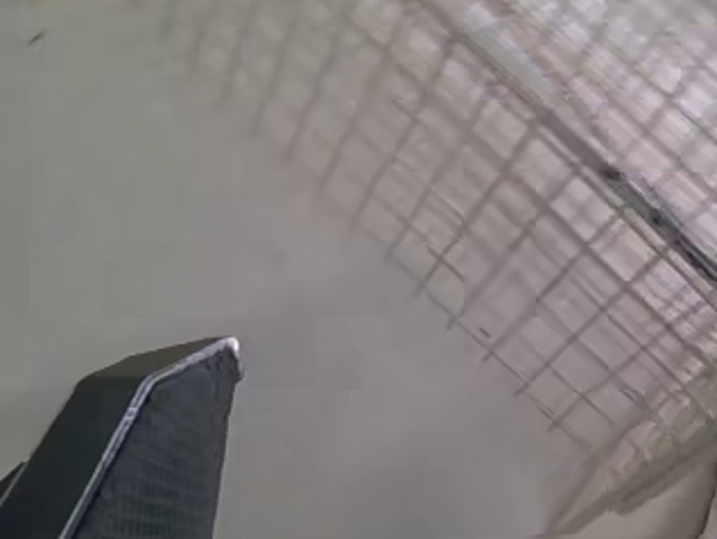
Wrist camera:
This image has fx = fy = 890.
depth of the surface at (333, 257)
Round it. The surface at (333, 257) has a depth from the camera of 28 cm.
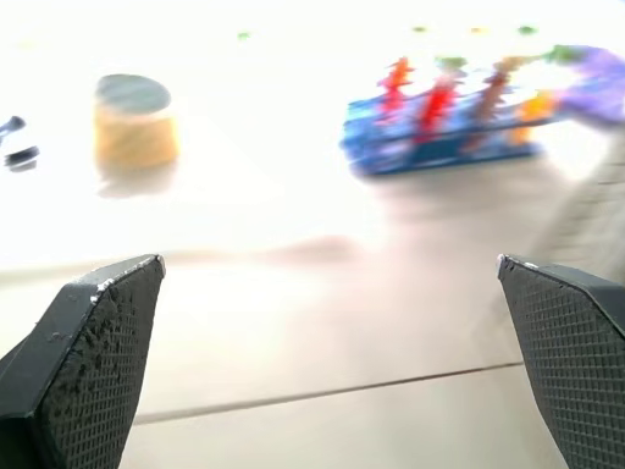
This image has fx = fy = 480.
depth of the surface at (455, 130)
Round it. The surface at (455, 130) has a depth from the camera of 46 cm.
